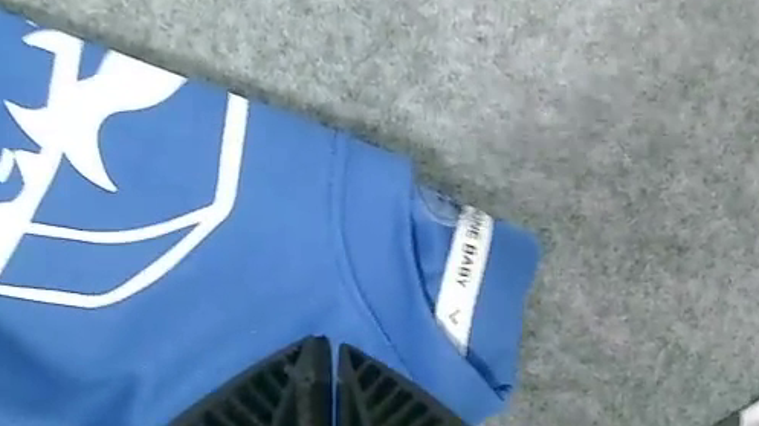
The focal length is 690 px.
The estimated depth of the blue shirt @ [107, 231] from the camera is 21.0 centimeters.
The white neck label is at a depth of 20.8 centimeters.
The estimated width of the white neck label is 1.1 centimeters.
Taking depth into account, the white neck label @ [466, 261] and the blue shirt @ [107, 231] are 10.9 centimeters apart.
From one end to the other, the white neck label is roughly 3.9 centimeters.
